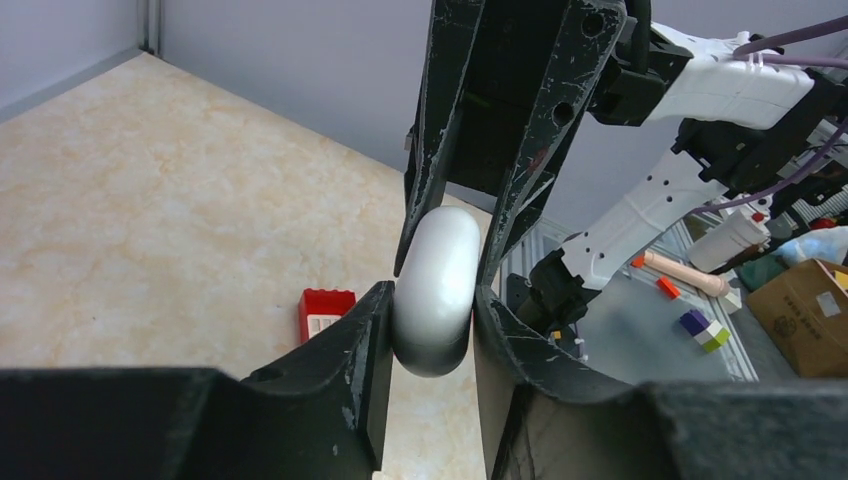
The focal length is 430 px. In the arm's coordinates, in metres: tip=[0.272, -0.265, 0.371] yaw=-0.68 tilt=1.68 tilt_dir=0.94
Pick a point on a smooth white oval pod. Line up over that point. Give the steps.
Smooth white oval pod: at (437, 280)
Going straight down, the gripper lands at: (431, 296)
Error right in the picture ≈ -0.007 m
Error up in the picture ≈ -0.015 m, after correcting for the viewing angle (in raw pixels, the point is above the landing spot)
Picture right, in the arm's axes = (cos(yaw), sin(yaw)) = (cos(-0.68), sin(-0.68)) = (0.778, -0.629)
Picture up, in the arm's axes = (-sin(yaw), cos(yaw)) = (0.629, 0.778)
Move = error right × picture right + error up × picture up = -0.007 × (0.778, -0.629) + (-0.015) × (0.629, 0.778) = (-0.015, -0.007) m
Target = tip + move = (0.272, -0.265) + (-0.015, -0.007) = (0.257, -0.272) m
Length of the move = √((-0.015)² + (-0.007)²) = 0.017 m
Lined up before the move (within 0.02 m)? 0.017 < 0.02, so yes
